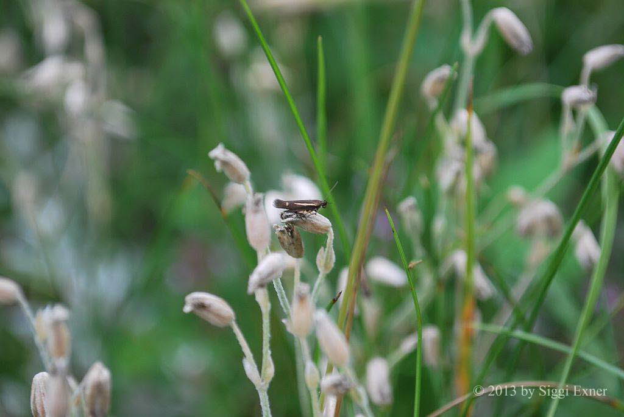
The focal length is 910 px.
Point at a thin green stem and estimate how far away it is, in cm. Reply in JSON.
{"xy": [321, 105], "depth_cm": 16.8}
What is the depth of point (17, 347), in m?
0.23
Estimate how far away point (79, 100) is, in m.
0.20
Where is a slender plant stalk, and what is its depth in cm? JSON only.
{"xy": [469, 269], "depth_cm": 16.0}
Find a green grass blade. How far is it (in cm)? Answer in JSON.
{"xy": [602, 259], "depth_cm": 14.5}
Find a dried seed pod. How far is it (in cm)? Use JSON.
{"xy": [331, 339], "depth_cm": 12.4}
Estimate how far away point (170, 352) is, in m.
0.22
